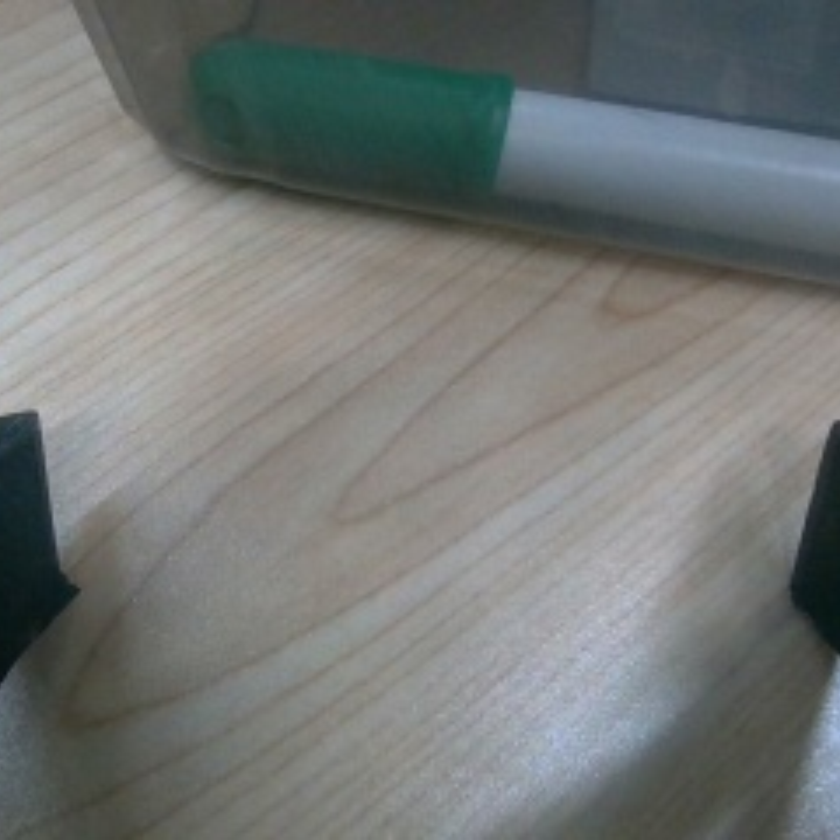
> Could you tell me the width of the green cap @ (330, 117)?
Something like 1.8 cm.
